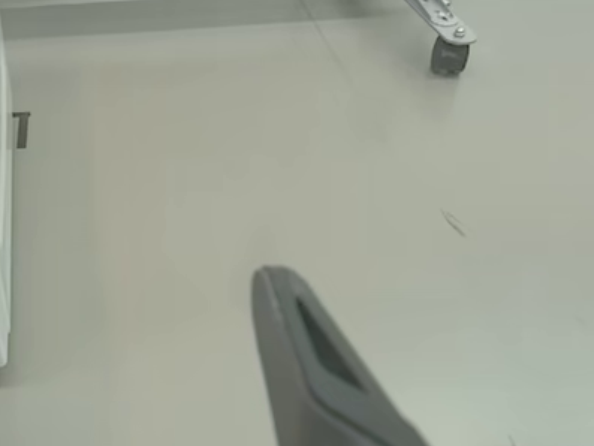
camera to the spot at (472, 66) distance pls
It's 111.8 centimetres away.
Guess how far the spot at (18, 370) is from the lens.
60.0 centimetres.
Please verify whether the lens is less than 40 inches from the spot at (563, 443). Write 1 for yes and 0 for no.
1
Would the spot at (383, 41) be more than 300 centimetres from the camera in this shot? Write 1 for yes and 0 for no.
0
